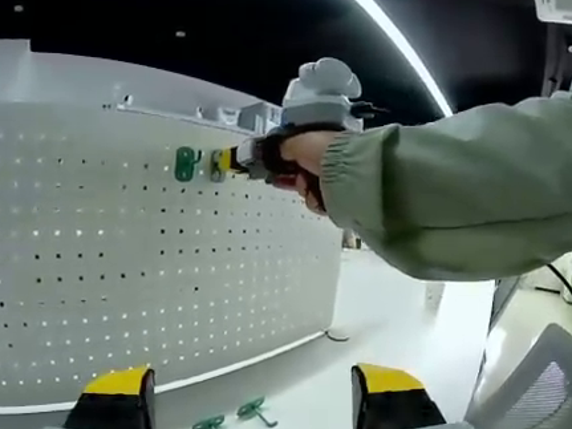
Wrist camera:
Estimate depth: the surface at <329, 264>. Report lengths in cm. about 57.7 centimeters
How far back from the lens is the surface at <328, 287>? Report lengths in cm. about 58.1 centimeters
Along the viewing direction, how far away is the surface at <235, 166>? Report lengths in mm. about 316 millimeters
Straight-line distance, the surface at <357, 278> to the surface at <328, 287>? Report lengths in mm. about 636 millimeters
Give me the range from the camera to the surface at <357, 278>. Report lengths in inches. about 45.9 inches
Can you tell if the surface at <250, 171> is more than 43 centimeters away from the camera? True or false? false
